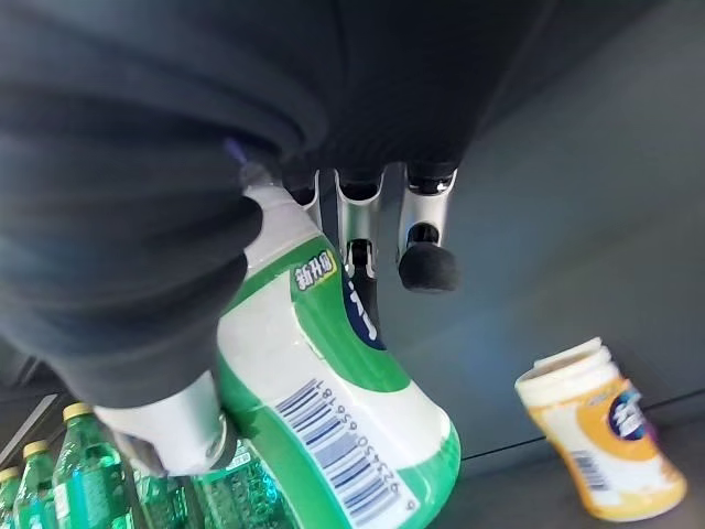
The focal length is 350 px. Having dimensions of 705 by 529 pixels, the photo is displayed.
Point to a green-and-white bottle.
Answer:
(340, 431)

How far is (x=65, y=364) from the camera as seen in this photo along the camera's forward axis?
6.4 cm

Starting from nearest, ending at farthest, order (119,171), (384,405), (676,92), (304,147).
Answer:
(119,171) < (304,147) < (384,405) < (676,92)

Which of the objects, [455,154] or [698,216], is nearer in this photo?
[455,154]

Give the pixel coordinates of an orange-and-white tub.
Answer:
(599, 431)

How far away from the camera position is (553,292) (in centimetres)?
33.0

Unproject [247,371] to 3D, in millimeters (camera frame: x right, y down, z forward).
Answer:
(-24, 24, 93)

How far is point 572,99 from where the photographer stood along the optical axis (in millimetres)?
299

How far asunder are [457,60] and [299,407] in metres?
0.085

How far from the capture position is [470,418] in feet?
1.255

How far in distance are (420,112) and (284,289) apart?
0.177 feet

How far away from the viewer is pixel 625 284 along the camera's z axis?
0.302 metres

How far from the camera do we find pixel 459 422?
38.9 centimetres

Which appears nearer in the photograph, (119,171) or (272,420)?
(119,171)

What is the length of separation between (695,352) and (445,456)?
31.1 cm

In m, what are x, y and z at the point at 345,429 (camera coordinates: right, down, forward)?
(0.003, 0.040, 0.094)

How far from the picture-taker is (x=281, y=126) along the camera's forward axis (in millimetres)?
63

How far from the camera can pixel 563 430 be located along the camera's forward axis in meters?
0.230

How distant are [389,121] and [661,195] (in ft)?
1.090
